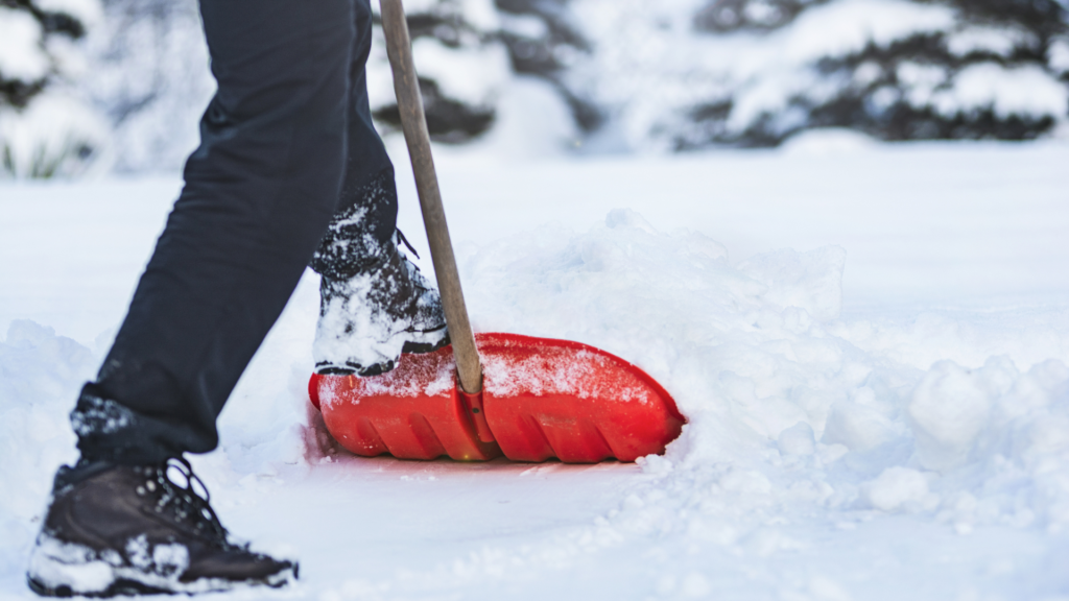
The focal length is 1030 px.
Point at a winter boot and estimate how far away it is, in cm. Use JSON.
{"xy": [140, 538], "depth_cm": 107.2}
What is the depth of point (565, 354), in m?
1.476
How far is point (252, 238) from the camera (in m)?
1.088
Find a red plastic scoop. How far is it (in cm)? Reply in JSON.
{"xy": [504, 408], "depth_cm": 147.7}
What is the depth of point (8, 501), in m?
1.321
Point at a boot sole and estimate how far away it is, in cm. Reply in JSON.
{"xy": [161, 586], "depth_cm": 108.0}
